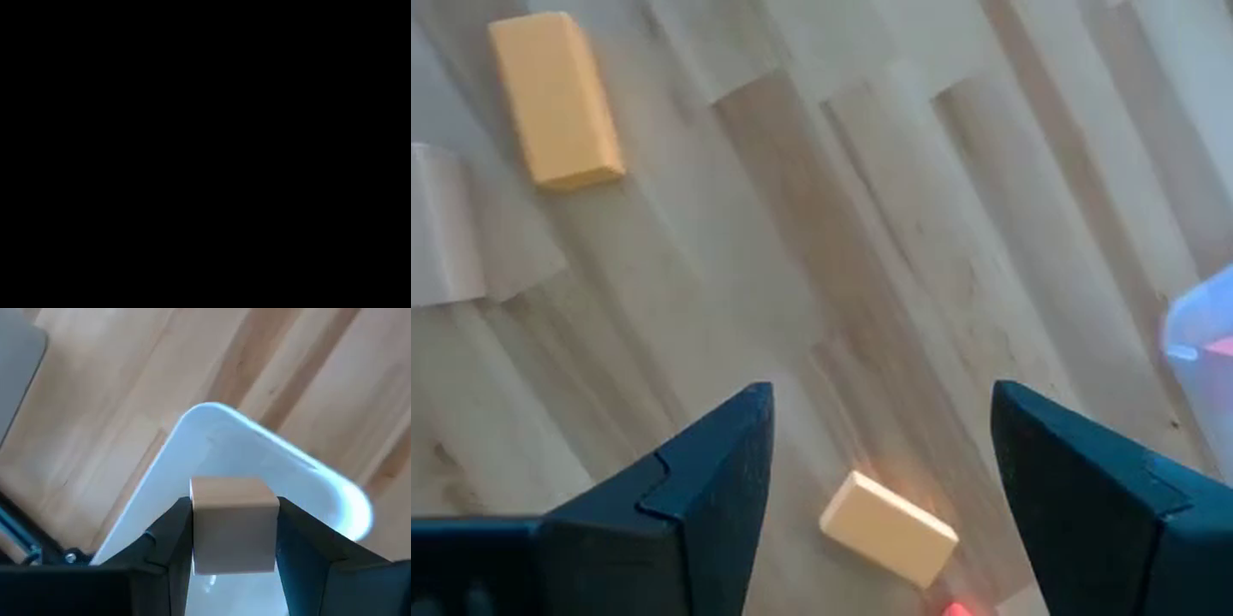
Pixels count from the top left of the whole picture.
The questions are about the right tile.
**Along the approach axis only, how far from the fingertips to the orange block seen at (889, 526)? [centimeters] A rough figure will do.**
Approx. 11 centimeters.

